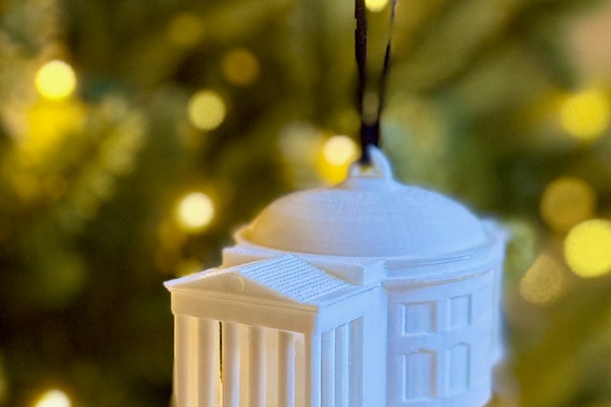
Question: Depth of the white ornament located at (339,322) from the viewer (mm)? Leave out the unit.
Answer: 305

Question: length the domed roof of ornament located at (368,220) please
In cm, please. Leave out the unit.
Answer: 4.5

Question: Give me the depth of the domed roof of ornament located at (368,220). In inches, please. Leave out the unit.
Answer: 12.6

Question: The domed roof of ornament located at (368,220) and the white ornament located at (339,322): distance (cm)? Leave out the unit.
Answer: 2.5

